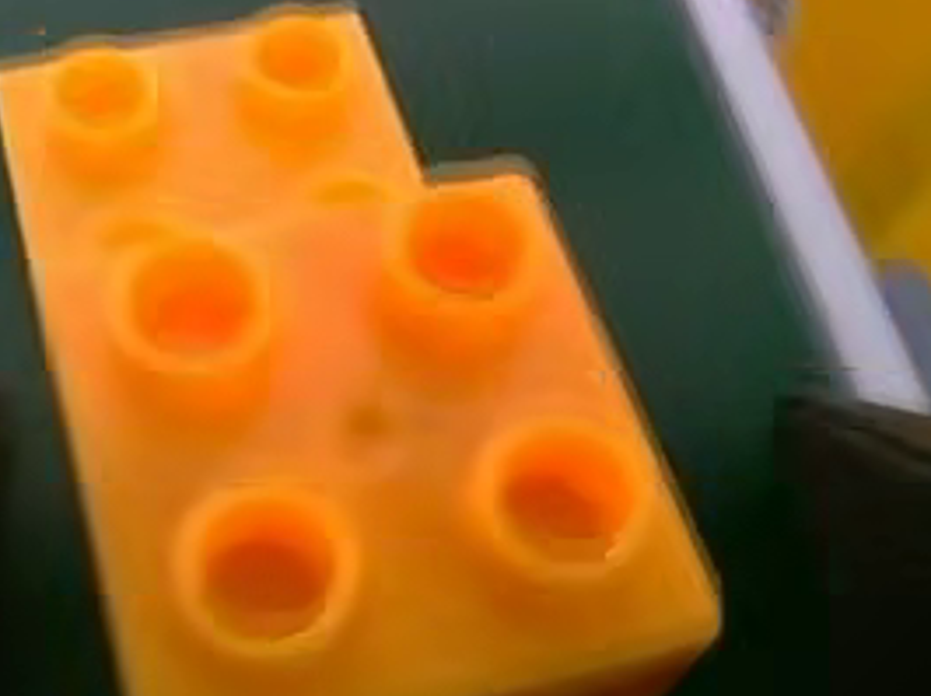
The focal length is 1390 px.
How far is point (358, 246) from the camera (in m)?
0.10
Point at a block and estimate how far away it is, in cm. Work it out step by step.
Pixel: (327, 491)
Endpoints: (74, 473), (614, 353)
Apparent span = sqrt((614 - 74)^2 + (473 - 353)^2) = 553 px
Real span: about 3.6 cm
Distance from the camera = focal length * real span / apparent span = 1390 * 3.6 / 553 = 9.0 cm
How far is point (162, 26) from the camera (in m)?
0.12
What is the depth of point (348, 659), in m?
0.08
